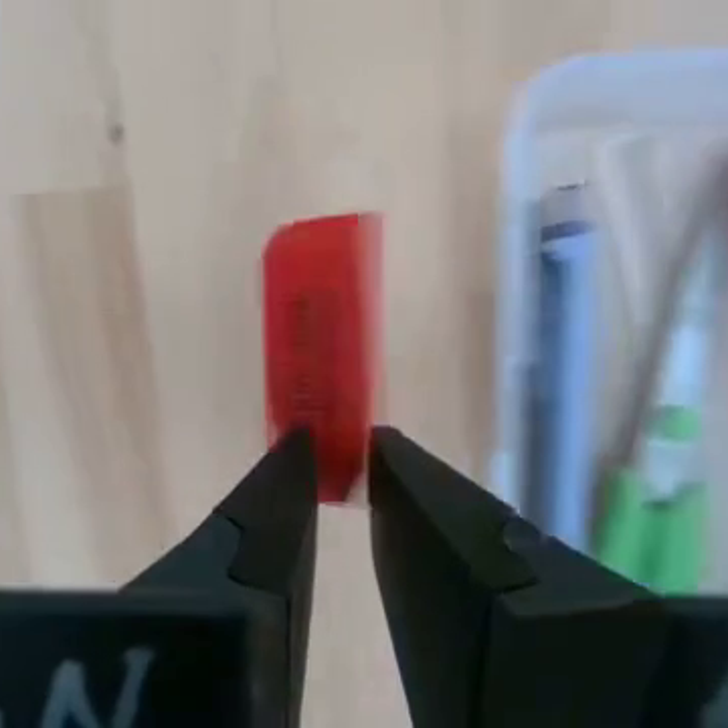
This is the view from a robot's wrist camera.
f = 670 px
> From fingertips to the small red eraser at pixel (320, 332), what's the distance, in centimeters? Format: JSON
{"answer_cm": 2.4}
